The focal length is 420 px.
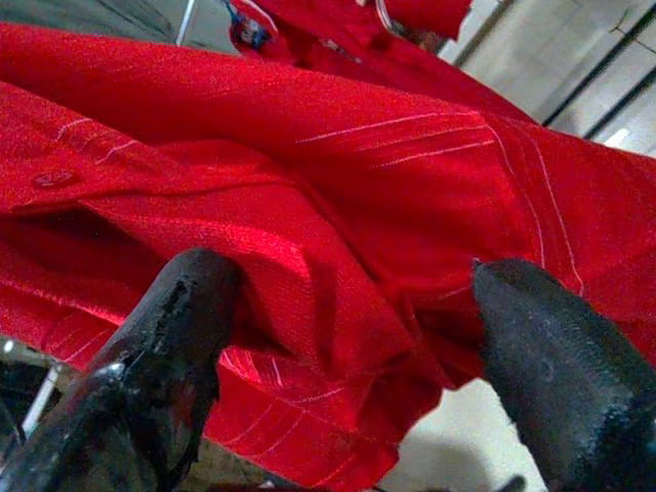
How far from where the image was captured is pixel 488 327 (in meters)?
0.088

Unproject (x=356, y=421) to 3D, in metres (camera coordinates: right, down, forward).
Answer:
(0.008, 0.046, 0.104)

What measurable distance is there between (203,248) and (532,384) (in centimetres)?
6.8

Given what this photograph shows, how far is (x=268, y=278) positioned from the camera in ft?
0.293

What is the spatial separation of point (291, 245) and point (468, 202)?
0.059m

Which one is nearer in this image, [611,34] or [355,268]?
[355,268]

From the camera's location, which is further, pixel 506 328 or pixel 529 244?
pixel 529 244

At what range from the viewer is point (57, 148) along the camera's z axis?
0.104 metres

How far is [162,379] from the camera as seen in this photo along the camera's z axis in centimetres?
6.1

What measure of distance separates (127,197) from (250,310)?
0.043m

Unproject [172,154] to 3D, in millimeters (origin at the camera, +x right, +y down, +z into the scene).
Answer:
(-43, -25, 117)

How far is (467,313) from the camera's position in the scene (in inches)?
3.94

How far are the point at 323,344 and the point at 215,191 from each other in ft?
0.155

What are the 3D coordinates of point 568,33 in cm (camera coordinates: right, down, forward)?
(57.3, -48.8, 94.8)

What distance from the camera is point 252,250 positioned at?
9.0cm

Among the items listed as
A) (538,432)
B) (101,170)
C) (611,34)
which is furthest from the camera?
(611,34)

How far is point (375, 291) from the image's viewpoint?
3.67 inches

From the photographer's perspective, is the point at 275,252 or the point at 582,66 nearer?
the point at 275,252

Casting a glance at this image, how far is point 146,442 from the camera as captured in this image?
0.059m

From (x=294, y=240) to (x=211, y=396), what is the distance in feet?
0.116

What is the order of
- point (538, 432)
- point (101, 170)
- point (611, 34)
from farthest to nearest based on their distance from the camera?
point (611, 34)
point (101, 170)
point (538, 432)

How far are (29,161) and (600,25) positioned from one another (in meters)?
1.151

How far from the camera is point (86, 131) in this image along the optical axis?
0.104 m
